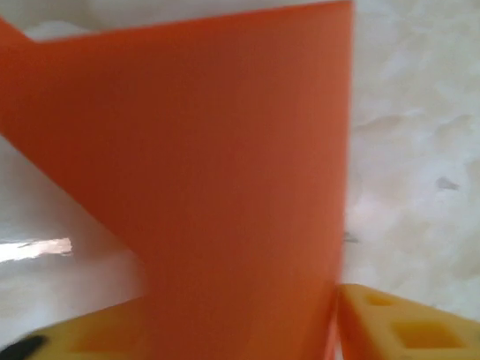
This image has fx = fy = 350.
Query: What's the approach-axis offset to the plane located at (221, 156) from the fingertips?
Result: About 1.0 in
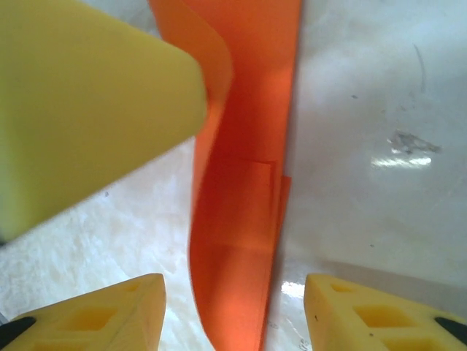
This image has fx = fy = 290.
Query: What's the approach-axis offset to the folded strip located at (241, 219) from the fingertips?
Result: About 1.3 in
